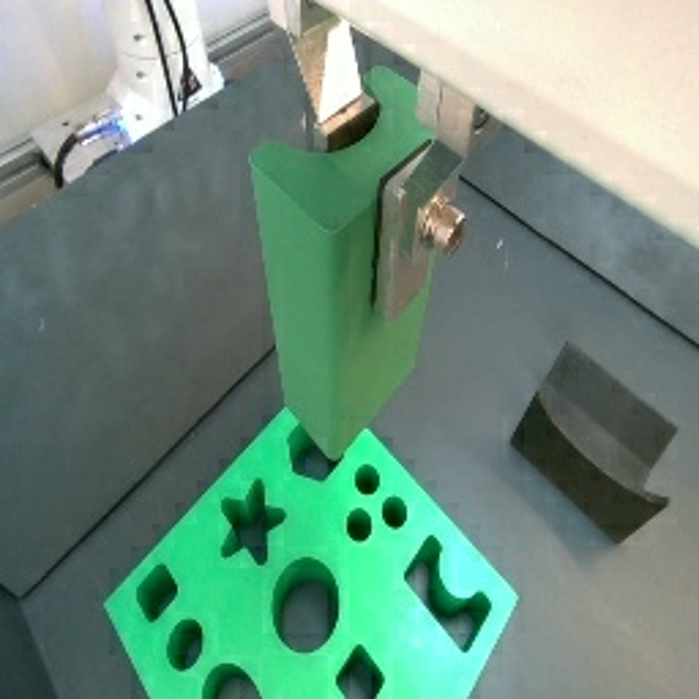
Question: Camera distance of the spot at pixel 416,375?
Answer: Roughly 0.484 m.

Question: which is deeper the spot at pixel 298,238 or the spot at pixel 285,435
Answer: The spot at pixel 285,435 sits farther back.

Question: If I'm looking through this camera, how far away is the spot at pixel 394,222?
Answer: Close to 0.126 m.

Question: How far back from the lens is the spot at pixel 217,541?
Answer: That's 0.346 m.

